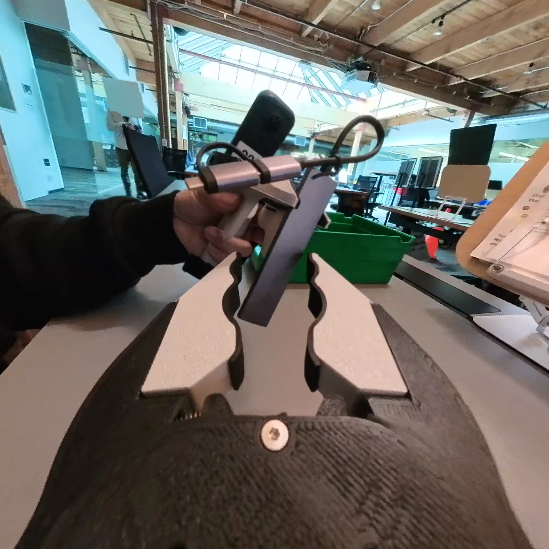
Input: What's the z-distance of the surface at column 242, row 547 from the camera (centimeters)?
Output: Around 3.7 centimeters
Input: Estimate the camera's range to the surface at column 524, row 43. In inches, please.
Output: Around 160.8 inches
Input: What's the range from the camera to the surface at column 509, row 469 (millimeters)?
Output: Around 176 millimeters
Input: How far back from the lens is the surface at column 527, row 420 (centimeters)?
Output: Around 21.8 centimeters
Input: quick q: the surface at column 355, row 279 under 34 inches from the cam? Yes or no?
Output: Yes
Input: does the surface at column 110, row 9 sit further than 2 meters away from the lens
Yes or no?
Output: Yes
